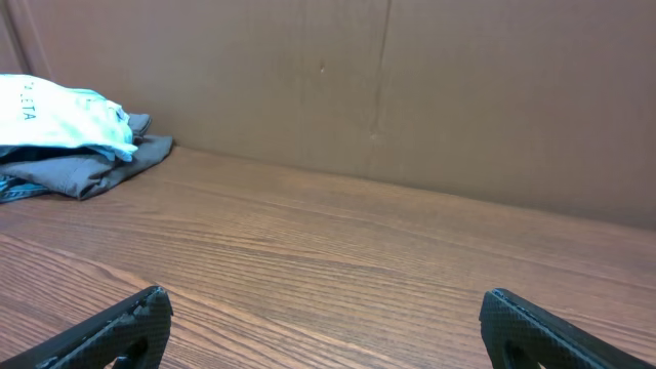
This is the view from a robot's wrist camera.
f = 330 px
From the camera's viewpoint, is the point at (75, 78) closer in than the point at (404, 280)?
Answer:
nope
From the camera's viewpoint, is the point at (79, 280) closer in than the point at (120, 235)?
Answer:
yep
From the camera's viewpoint, is the point at (320, 157) closer in than the point at (359, 49)?
Answer:
nope
What's the distance to the point at (181, 83) from the camera position?
Answer:
around 0.687 meters
